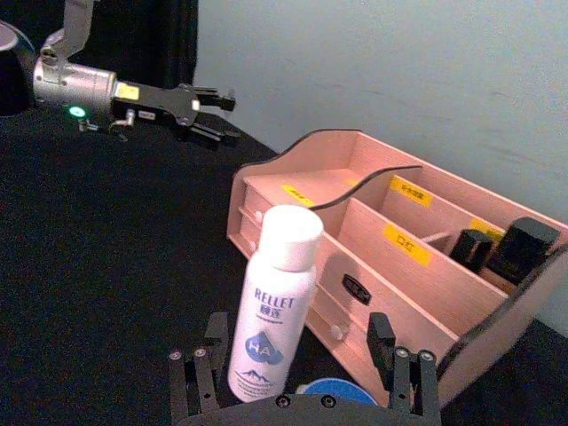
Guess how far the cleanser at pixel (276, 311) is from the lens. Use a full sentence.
The camera is separated from the cleanser at pixel (276, 311) by 206 millimeters.

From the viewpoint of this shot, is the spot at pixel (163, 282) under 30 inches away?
yes

